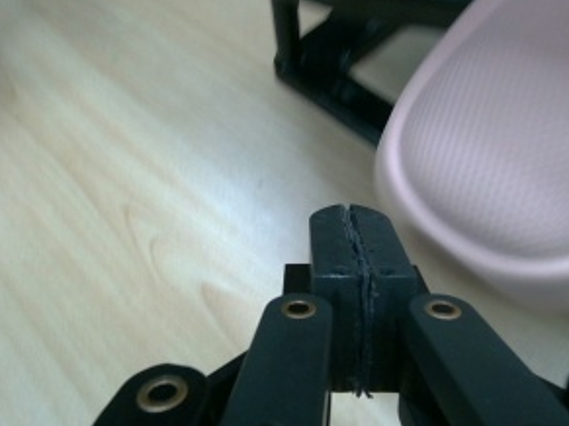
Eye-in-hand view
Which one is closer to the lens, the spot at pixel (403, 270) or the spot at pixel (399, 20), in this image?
the spot at pixel (403, 270)
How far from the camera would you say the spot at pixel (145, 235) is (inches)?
~9.6 in
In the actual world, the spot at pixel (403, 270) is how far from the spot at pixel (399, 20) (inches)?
~5.3 in
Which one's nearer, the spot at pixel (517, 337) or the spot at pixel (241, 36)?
the spot at pixel (517, 337)
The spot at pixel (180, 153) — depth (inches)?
~10.6 in
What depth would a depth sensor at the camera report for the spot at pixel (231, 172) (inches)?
~10.2 in
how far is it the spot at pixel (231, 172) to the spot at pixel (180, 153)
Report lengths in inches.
~1.5 in
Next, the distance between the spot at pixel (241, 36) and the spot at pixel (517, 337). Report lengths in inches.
~10.5 in
